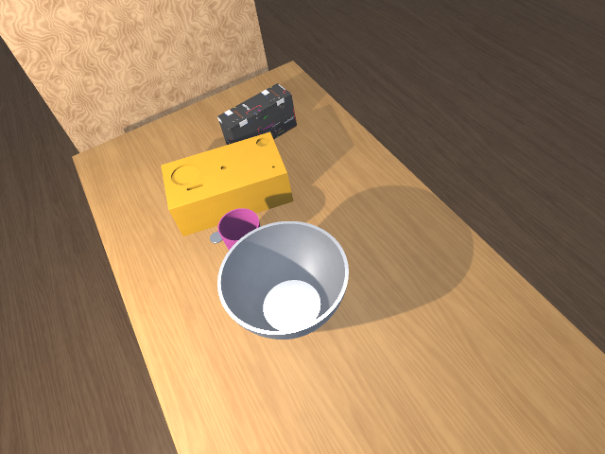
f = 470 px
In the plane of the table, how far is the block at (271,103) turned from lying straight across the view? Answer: ~37 deg
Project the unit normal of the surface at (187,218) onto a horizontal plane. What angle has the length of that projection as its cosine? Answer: ~0 deg
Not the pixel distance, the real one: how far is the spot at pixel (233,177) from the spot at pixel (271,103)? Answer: ~0.185 m
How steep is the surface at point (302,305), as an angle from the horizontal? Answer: ~0 deg
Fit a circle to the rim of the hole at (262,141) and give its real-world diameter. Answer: ~0.023 m
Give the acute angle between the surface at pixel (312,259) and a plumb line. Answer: ~28 deg
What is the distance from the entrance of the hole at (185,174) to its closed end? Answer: ~0.004 m
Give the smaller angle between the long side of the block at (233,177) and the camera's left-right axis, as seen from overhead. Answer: ~17 deg
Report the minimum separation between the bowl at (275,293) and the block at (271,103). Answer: ~0.253 m
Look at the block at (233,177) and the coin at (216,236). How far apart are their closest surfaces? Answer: ~0.014 m
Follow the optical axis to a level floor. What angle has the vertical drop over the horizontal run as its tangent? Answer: ~52 deg
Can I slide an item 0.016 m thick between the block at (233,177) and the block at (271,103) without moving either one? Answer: yes
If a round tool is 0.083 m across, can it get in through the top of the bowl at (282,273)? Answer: yes
